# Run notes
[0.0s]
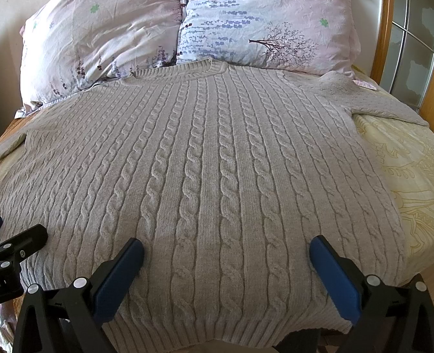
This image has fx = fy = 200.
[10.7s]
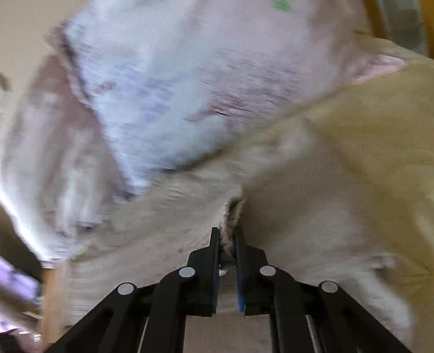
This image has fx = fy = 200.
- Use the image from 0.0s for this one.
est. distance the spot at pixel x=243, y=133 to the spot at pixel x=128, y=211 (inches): 5.0
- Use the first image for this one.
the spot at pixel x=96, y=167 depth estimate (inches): 6.4
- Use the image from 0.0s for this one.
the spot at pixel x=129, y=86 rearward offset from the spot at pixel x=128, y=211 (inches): 8.0
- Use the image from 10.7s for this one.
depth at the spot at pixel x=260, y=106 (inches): 8.3
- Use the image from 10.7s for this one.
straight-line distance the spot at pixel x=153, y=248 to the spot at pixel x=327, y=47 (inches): 12.2
